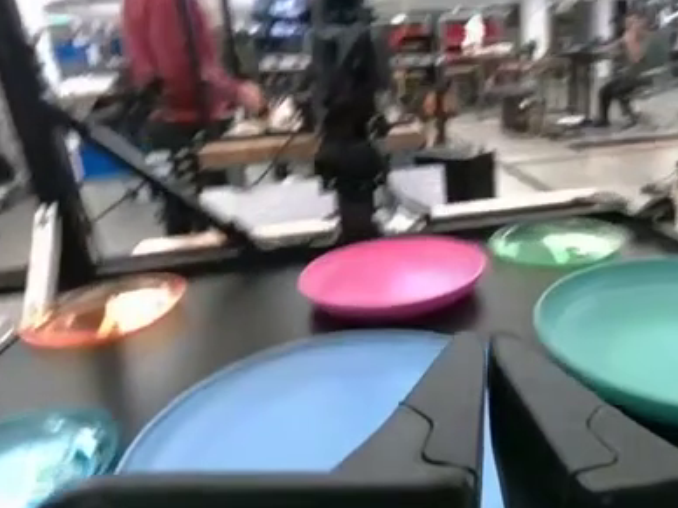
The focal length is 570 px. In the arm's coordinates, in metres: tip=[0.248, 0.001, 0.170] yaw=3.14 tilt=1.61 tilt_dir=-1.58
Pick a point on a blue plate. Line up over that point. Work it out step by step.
Blue plate: at (304, 416)
Going straight down, the gripper lands: below the picture
Gap right in the picture: about -0.111 m
Gap up in the picture: about 0.257 m
Picture right, in the arm's axes = (cos(yaw), sin(yaw)) = (cos(3.14), sin(3.14)) = (-1.000, 0.002)
Picture up, in the arm's axes = (-sin(yaw), cos(yaw)) = (-0.002, -1.000)
Move = gap right * picture right + gap up * picture up = -0.111 * (-1.000, 0.002) + 0.257 * (-0.002, -1.000) = (0.110, -0.257) m
Goal = tip + move = (0.248, 0.001) + (0.110, -0.257) = (0.358, -0.256) m
Distance to move = sqrt(0.110^2 + (-0.257)^2) = 0.280 m
Lined up before the move (within 0.02 m)? 0.280 >= 0.02, so no
